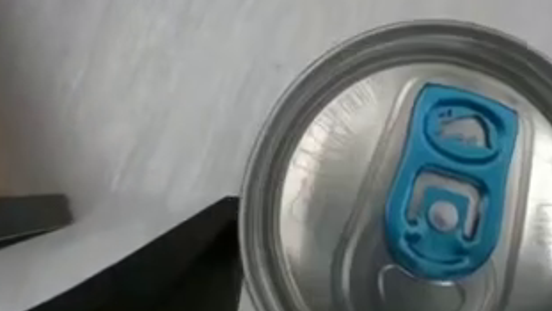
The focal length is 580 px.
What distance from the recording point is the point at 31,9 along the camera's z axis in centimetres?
21.1

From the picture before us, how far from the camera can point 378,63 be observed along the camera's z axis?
7.8cm

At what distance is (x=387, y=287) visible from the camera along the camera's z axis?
0.08 metres

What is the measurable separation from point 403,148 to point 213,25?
0.488 feet

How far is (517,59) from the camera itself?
75 mm

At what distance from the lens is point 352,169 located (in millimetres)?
78

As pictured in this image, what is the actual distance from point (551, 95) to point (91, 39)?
17.4cm

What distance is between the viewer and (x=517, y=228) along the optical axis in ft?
0.24

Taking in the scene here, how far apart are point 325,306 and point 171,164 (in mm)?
140

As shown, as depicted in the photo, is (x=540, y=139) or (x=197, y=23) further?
(x=197, y=23)

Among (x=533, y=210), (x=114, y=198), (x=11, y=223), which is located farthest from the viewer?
(x=114, y=198)

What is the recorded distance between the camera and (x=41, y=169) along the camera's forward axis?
209 millimetres

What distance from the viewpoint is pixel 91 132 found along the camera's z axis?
209mm

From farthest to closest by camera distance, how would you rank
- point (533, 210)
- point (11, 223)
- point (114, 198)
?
point (114, 198) → point (11, 223) → point (533, 210)

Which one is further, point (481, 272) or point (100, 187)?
point (100, 187)

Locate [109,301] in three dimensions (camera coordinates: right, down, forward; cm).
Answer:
(-1.9, 1.7, 6.9)

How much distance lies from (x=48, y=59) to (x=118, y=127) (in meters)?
0.03

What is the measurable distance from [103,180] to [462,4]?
0.483 feet

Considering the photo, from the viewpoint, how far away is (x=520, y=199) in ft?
0.24

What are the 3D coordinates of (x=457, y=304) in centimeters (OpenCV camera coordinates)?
(2.4, 1.9, 7.4)

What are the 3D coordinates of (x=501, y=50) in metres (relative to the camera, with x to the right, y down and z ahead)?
(0.031, -0.014, 0.075)

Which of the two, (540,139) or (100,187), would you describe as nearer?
(540,139)

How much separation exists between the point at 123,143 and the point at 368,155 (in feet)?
0.48
